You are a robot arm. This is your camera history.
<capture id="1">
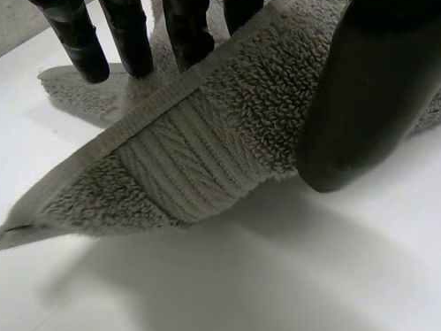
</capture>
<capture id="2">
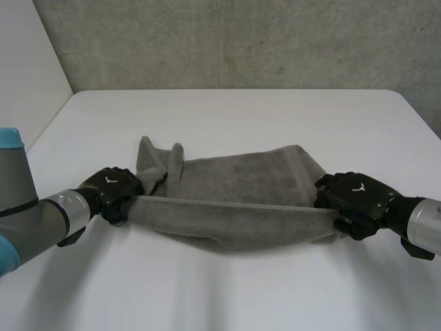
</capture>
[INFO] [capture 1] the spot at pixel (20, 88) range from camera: 47 centimetres
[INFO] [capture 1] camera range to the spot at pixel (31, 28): 59 centimetres
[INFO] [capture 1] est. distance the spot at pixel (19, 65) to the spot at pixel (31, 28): 10 centimetres
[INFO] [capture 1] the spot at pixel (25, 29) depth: 58 centimetres
